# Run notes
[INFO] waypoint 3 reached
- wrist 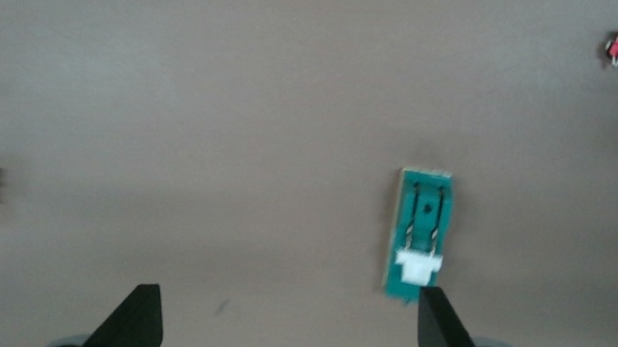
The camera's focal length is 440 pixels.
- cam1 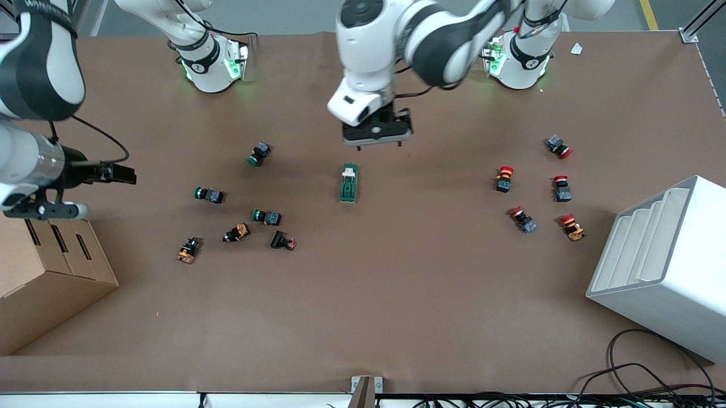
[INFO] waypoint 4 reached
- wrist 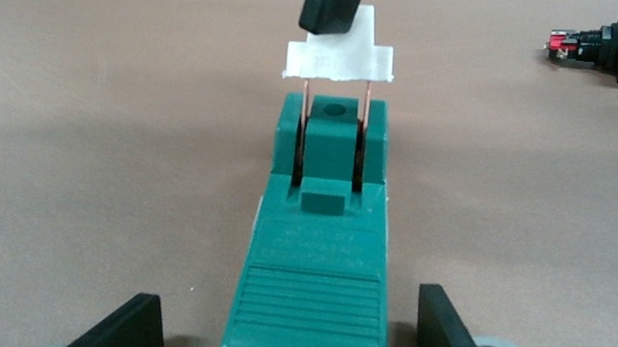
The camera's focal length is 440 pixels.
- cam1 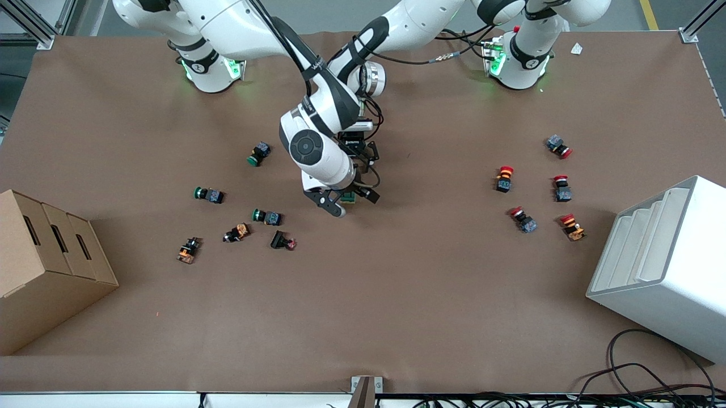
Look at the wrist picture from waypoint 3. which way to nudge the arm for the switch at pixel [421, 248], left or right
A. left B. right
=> B. right
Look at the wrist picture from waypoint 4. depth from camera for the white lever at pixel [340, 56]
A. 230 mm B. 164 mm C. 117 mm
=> B. 164 mm
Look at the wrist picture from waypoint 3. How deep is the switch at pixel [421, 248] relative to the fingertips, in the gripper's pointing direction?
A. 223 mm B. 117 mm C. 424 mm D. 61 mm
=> A. 223 mm
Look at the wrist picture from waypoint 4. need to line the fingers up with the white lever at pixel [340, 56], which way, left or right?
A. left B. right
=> B. right
